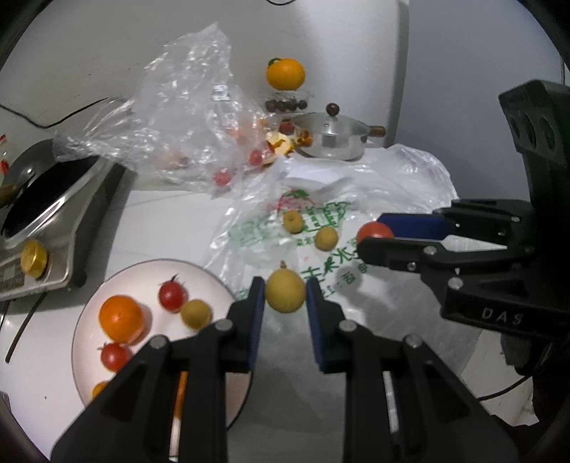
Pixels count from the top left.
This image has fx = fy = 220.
From where the picture was taken, the white plate @ (143, 271) is about 180 millimeters away.
Looking at the yellow longan @ (286, 291) and the printed plastic bag @ (321, 214), what sits nearer the lens is the yellow longan.
Along the camera's viewing axis, pixel (398, 285) is 205 millimeters out.
Going straight from the printed plastic bag @ (321, 214) to pixel (259, 86) covers 476 millimeters.
